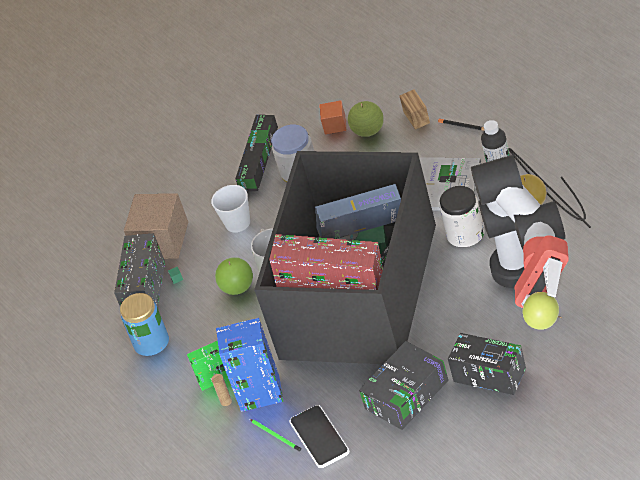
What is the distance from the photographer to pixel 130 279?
4583mm

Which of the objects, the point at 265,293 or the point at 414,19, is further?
the point at 414,19

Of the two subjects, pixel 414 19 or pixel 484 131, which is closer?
pixel 484 131

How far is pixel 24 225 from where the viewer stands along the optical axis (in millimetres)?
4897

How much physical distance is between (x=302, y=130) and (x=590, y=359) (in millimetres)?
867

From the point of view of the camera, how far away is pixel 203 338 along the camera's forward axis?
14.948 ft

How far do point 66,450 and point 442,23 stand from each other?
1.374 meters

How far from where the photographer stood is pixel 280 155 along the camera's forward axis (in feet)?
15.567

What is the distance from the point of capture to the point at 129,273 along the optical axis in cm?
459.5

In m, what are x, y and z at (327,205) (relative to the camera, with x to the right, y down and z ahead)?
(0.015, -0.069, 4.401)

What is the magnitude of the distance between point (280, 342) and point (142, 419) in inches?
12.64

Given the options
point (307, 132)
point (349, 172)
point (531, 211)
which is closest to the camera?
point (531, 211)

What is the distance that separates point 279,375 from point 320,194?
42.2 cm

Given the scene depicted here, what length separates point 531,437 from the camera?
420.8 cm

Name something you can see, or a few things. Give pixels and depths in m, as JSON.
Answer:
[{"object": "box", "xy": [404, 385], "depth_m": 4.277}]

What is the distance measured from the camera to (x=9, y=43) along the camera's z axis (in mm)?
5340

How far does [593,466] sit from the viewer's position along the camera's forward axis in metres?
4.132

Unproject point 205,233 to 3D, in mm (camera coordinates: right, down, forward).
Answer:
(-249, -14, 4762)
